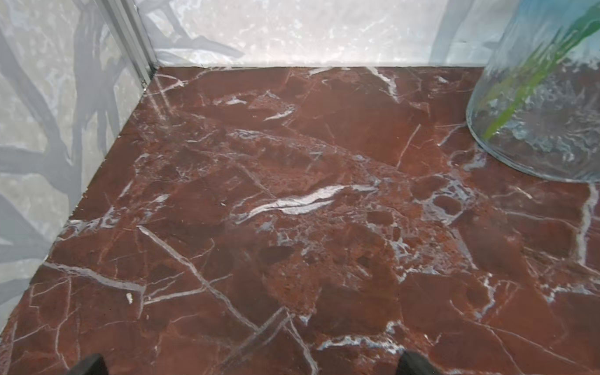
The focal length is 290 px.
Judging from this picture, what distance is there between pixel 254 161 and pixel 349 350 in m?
0.175

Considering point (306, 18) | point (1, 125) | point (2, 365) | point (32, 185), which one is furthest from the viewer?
point (306, 18)

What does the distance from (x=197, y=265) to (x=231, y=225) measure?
0.042 meters

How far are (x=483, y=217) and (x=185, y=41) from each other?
1.285ft

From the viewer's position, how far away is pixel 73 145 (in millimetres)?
308

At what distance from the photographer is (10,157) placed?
0.785 feet

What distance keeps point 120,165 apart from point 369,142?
259 millimetres

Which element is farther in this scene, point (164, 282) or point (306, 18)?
point (306, 18)

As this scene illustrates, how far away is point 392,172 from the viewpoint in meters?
0.282

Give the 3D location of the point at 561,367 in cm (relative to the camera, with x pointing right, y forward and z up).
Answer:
(15.1, 19.8, -10.0)

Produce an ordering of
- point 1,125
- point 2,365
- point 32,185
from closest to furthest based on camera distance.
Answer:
point 2,365 → point 1,125 → point 32,185

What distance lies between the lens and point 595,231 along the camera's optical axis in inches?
9.82

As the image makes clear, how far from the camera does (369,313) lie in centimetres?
21.2

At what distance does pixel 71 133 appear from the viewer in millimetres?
306

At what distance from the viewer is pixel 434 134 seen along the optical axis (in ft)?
1.006

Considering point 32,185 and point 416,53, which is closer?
point 32,185

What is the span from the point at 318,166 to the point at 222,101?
0.147 metres

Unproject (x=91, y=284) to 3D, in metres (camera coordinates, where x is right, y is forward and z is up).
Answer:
(-0.175, 0.218, -0.077)

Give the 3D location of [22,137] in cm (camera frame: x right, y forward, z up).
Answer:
(-27.4, 25.0, 4.8)

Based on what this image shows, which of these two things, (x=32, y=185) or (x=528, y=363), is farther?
(x=32, y=185)

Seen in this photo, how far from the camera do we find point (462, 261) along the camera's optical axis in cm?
23.5

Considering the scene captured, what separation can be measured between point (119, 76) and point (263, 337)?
0.374 m

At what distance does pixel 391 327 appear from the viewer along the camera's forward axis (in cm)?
20.7
